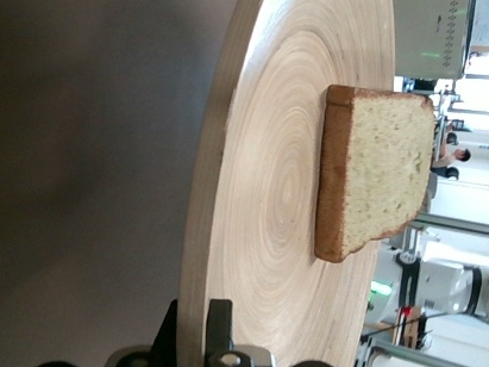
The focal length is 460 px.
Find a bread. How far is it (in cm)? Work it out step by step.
Location: (376, 149)
Edge pixels: (369, 239), (381, 92)
Apparent span = √((381 − 369)² + (239 − 92)²) = 147 px
Actual span ≈ 9.5 cm
Distance from the camera = focal length × actual span / apparent span = 460 × 9.5 / 147 = 29.7 cm
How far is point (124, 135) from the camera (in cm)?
26.1
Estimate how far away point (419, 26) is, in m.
0.904
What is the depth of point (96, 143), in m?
0.242
